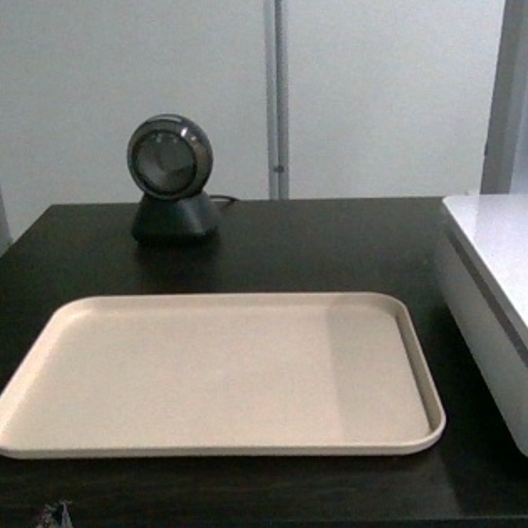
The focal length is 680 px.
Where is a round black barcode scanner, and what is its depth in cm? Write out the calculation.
Position in the image: (171, 160)
Endpoints: (167, 114), (177, 241)
Span in the image = sqrt((177 - 167)**2 + (241 - 114)**2) = 127 px
Actual span ~ 13.3 cm
Distance from the camera = focal length * actual span / span in the image = 680 * 13.3 / 127 = 71.2 cm
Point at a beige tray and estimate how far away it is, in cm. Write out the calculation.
Position in the image: (260, 372)
Endpoints: (11, 377), (427, 372)
Span in the image = sqrt((427 - 11)**2 + (377 - 372)**2) = 416 px
Actual span ~ 30.1 cm
Distance from the camera = focal length * actual span / span in the image = 680 * 30.1 / 416 = 49.2 cm
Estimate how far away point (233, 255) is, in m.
0.717
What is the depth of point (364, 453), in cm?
41.9
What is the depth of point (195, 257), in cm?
71.9
